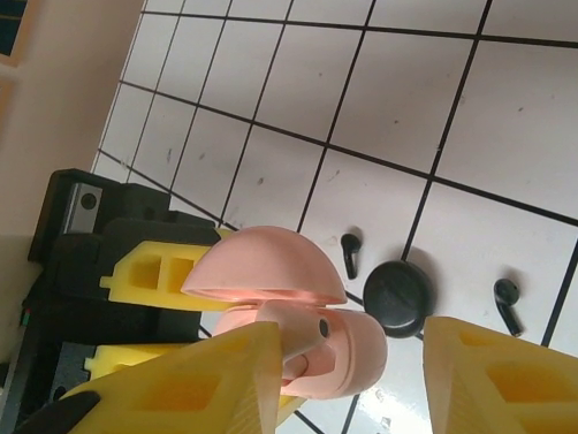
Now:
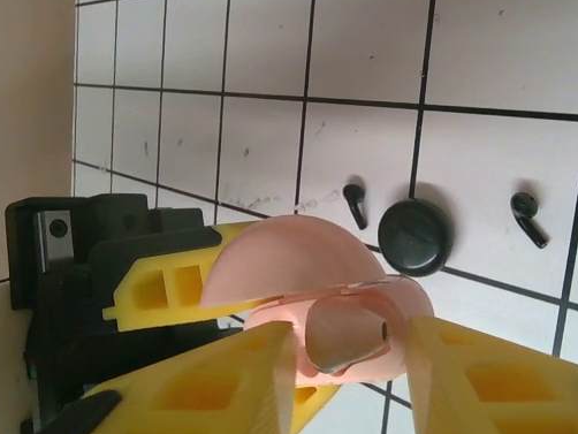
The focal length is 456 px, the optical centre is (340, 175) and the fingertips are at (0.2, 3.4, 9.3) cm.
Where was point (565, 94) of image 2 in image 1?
[565, 198]
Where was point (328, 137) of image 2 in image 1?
[339, 185]
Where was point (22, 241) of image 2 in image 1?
[56, 203]
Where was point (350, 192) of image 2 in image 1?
[347, 242]
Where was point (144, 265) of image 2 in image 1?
[148, 248]
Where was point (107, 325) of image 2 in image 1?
[101, 292]
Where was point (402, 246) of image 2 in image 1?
[384, 304]
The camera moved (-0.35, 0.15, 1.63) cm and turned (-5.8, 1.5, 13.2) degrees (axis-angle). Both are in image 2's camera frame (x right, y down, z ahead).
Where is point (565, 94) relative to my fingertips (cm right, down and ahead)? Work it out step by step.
Same point in image 1: (565, 198)
Lens distortion: small, but the shift is too small to rely on once the turn is undone
Depth by eye ≈ 24.1 cm
Right of the camera = (x - centre x) * depth / focal length = (565 - 340) * 24.1 / 456 = 11.9 cm
Down from the camera = (y - centre y) * depth / focal length = (94 - 175) * 24.1 / 456 = -4.3 cm
Offset = (right, down, depth) - fingertips = (11.9, -4.3, 24.1) - (0.2, 3.4, 9.3) = (11.7, -7.7, 14.8) cm
Is that point where the fingertips would close? no
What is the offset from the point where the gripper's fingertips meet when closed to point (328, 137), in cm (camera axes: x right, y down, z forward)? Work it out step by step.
Same point in image 1: (339, 185)
Lens distortion: small
With the camera's turn undone = (339, 185) rotated by (5.8, -1.5, -13.2) degrees = (324, 141)
Shift in x = 324 - 328 = -4 px, too small to triangulate
Depth by eye ≈ 33.9 cm
Right of the camera = (x - centre x) * depth / focal length = (328 - 340) * 33.9 / 456 = -0.9 cm
Down from the camera = (y - centre y) * depth / focal length = (137 - 175) * 33.9 / 456 = -2.8 cm
Offset = (right, down, depth) - fingertips = (-0.9, -2.8, 33.9) - (0.2, 3.4, 9.3) = (-1.1, -6.2, 24.6) cm
Is that point where the fingertips would close? no
